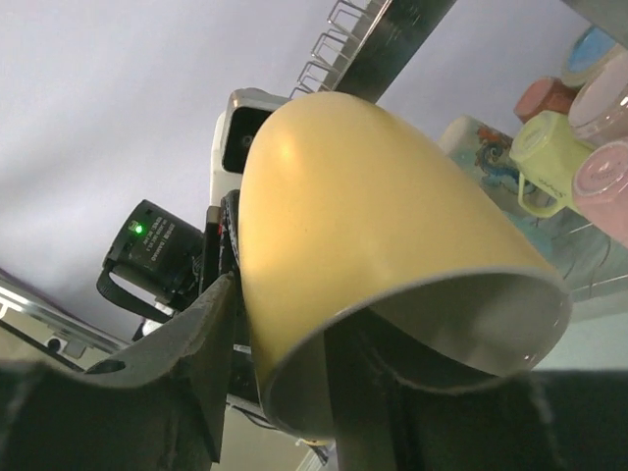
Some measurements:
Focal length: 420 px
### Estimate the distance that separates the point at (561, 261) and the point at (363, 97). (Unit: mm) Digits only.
332

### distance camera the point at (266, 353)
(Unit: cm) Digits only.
9.6

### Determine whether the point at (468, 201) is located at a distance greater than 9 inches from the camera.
No

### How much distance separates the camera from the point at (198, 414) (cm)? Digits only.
7.5

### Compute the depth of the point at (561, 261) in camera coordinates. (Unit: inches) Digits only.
19.2

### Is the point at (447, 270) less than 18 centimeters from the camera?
Yes

